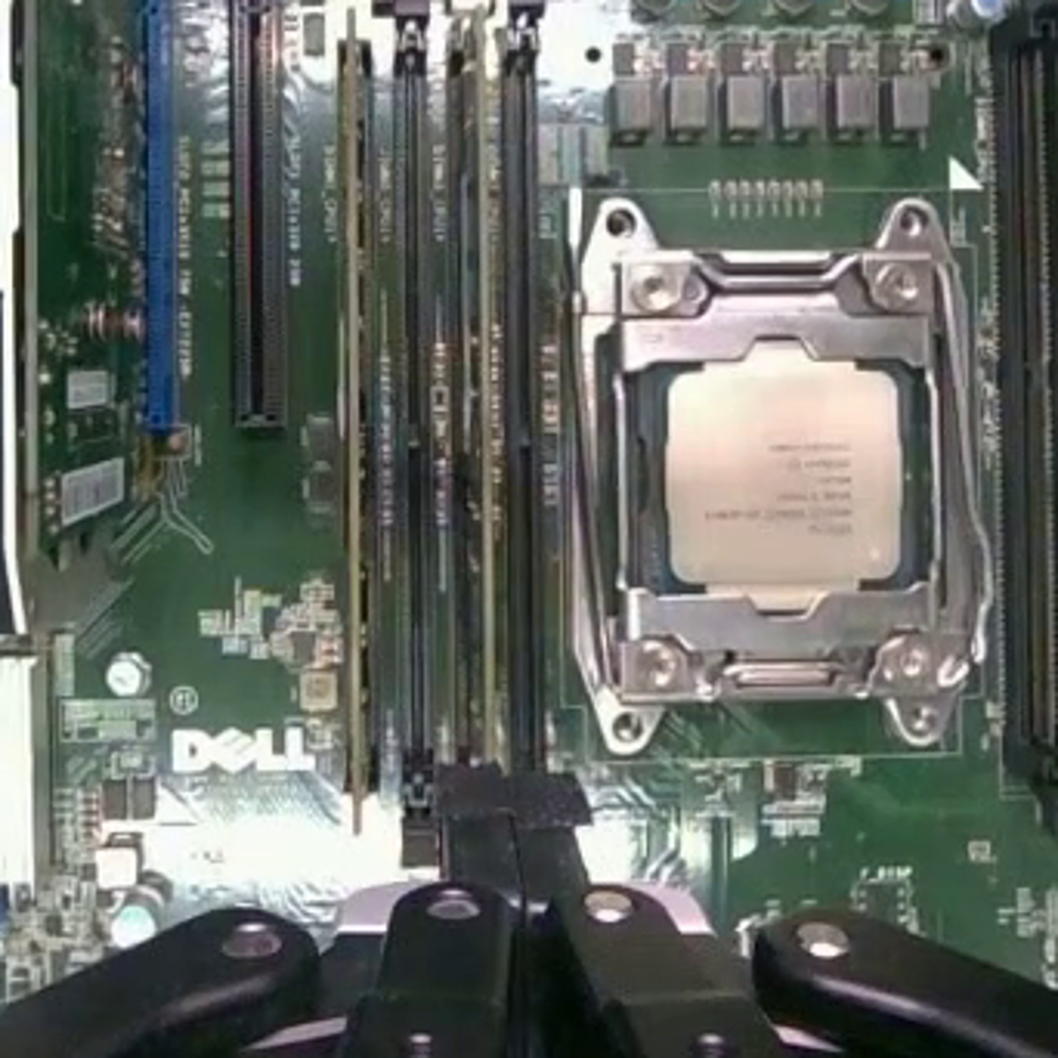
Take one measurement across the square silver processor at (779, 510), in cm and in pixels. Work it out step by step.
Physical size ≈ 8.2 cm
Opposite edges: (771, 253), (785, 698)
Size in pixels = √((785 - 771)² + (698 - 253)²) = 445 px
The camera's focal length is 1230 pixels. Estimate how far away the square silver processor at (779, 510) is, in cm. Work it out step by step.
Depth = focal length × physical size / size in pixels = 1230 × 8.2 / 445 = 22.7 cm
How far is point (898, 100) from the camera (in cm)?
22.6
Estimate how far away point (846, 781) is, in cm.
23.0
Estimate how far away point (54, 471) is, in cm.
16.3
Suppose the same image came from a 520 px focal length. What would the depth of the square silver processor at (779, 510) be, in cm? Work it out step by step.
Depth = focal length × physical size / size in pixels = 520 × 8.2 / 445 = 9.6 cm
